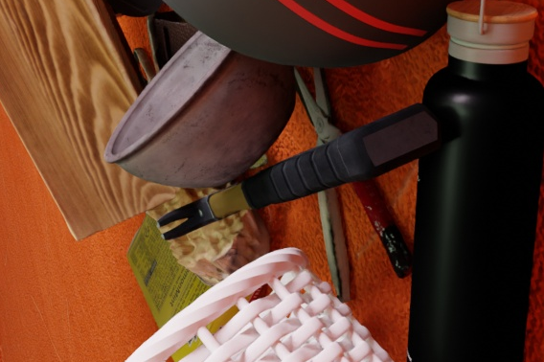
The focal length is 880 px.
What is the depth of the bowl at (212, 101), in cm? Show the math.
Opposite edges: (247, 56), (161, 184)
True span across the view ~ 10.0 cm
Apparent span = sqrt((247 - 161)**2 + (184 - 56)**2) = 154 px
Distance from the camera = focal length * true span / apparent span = 880 * 10.0 / 154 = 57.1 cm
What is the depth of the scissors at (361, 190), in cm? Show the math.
Opposite edges: (315, 69), (400, 278)
True span across the view ~ 16.2 cm
Apparent span = sqrt((400 - 315)**2 + (278 - 69)**2) = 226 px
Distance from the camera = focal length * true span / apparent span = 880 * 16.2 / 226 = 63.1 cm
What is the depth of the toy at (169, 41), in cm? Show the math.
Opposite edges: (160, 12), (254, 167)
True span across the view ~ 15.7 cm
Apparent span = sqrt((254 - 160)**2 + (167 - 12)**2) = 181 px
Distance from the camera = focal length * true span / apparent span = 880 * 15.7 / 181 = 76.3 cm
